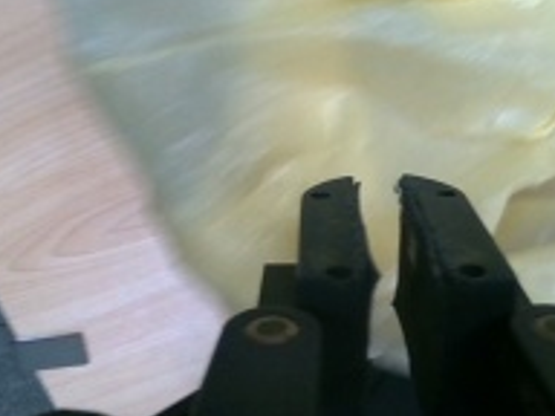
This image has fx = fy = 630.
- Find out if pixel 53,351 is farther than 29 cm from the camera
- yes
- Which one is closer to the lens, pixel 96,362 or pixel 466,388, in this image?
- pixel 466,388
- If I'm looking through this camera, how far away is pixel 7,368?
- about 119.5 cm
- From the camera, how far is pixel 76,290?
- about 39.9 cm
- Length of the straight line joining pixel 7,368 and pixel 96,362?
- about 89.4 cm
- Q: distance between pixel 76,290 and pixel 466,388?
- about 35.3 cm
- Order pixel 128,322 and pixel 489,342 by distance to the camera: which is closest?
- pixel 489,342
